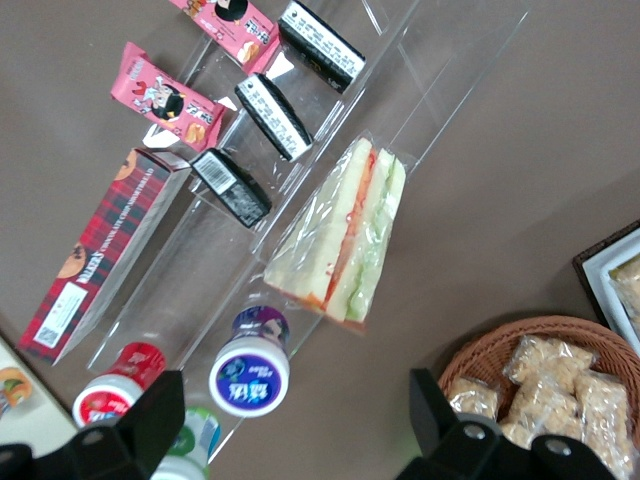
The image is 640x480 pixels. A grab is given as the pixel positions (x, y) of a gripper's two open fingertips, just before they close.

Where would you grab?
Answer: [[72, 232], [143, 274]]

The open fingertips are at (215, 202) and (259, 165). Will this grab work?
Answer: Yes

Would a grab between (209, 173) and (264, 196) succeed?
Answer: No

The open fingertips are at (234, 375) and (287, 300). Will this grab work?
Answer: No

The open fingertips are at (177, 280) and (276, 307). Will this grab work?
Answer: No

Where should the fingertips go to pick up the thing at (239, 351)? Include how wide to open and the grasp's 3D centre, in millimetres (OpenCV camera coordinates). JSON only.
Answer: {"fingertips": [[205, 349], [302, 371]], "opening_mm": 76, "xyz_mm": [-54, 92, 294]}

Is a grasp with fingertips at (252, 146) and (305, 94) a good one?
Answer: Yes

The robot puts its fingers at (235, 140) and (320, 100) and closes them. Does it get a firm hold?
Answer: Yes

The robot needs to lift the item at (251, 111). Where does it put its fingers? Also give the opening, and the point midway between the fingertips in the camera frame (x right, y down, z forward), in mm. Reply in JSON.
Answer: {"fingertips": [[253, 138], [302, 102]], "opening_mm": 55, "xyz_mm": [-41, -106, 341]}

